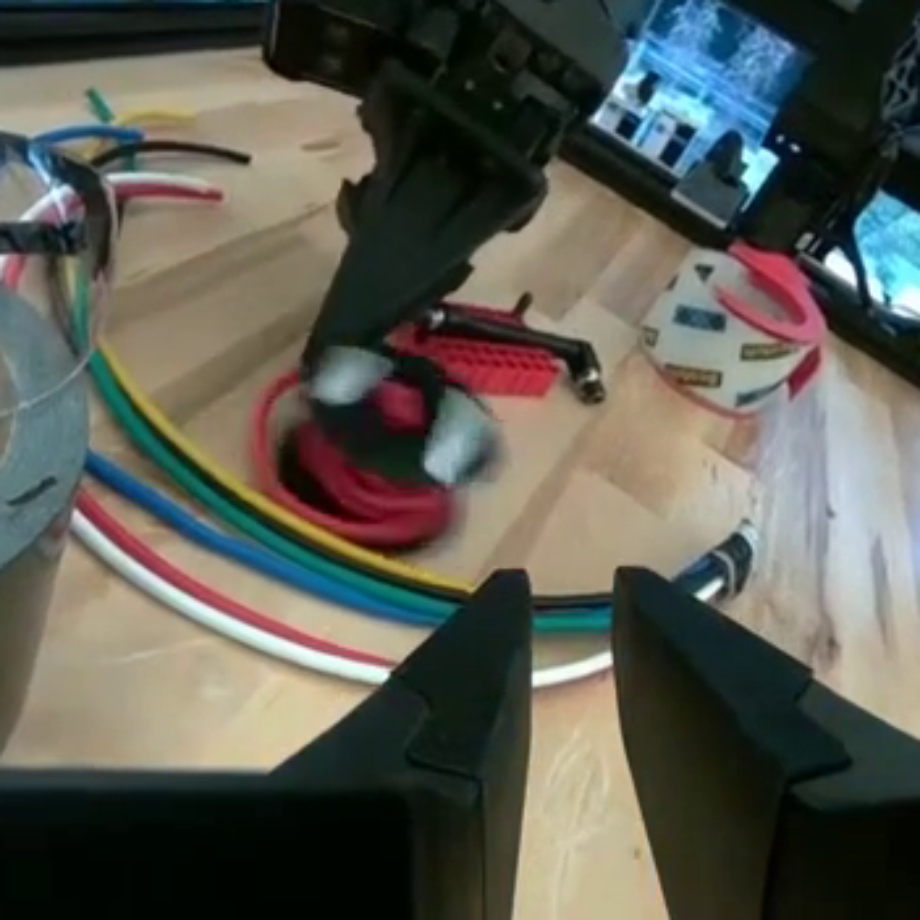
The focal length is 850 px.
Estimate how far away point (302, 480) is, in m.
0.271
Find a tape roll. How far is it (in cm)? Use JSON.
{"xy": [732, 328], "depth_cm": 43.1}
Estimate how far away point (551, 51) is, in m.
0.222
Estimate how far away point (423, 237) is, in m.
0.256
